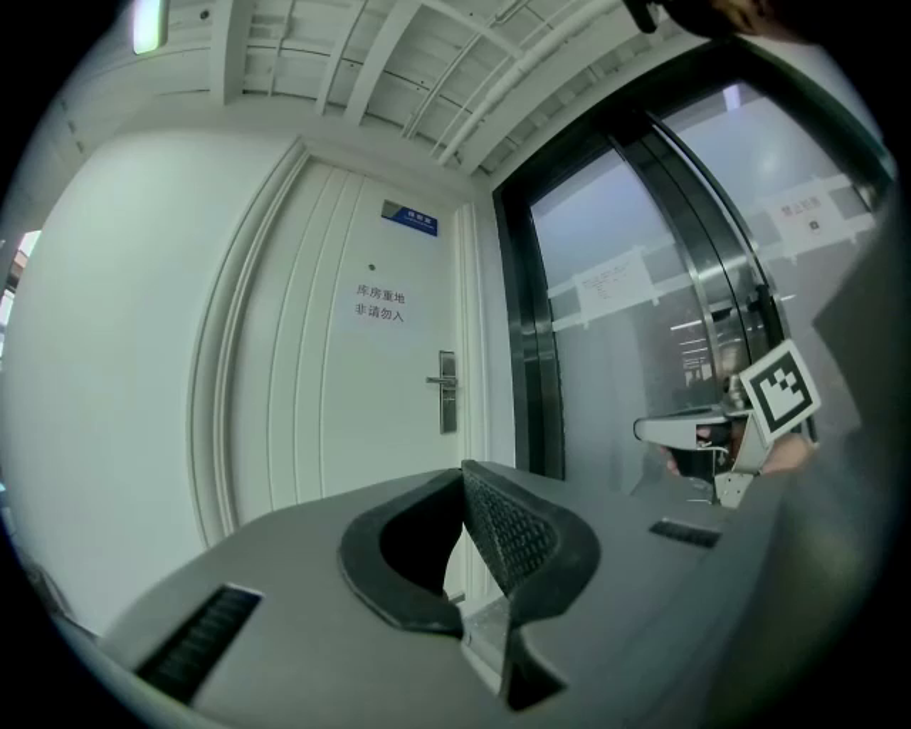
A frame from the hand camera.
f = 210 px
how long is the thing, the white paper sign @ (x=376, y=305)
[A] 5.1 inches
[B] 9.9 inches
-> [B]
